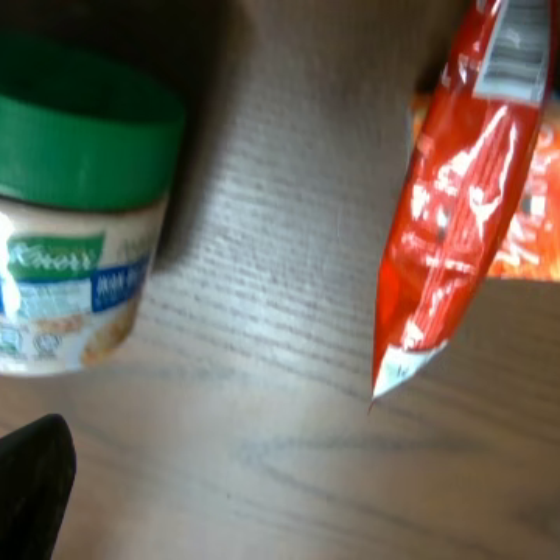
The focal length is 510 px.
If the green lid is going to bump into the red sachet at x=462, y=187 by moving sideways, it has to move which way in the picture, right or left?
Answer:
right
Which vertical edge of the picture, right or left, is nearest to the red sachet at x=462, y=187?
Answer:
right
